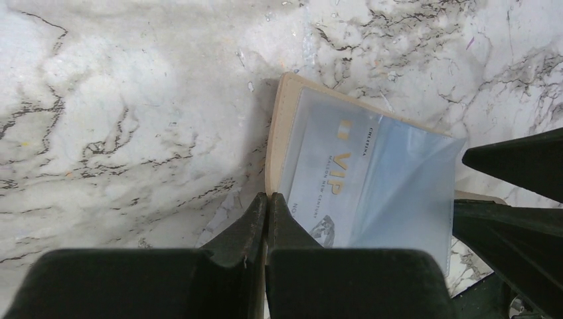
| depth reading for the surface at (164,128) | 13.5cm |
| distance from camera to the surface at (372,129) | 18.7cm |
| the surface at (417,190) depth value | 21.9cm |
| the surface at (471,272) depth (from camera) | 28.3cm |
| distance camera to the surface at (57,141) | 11.8cm |
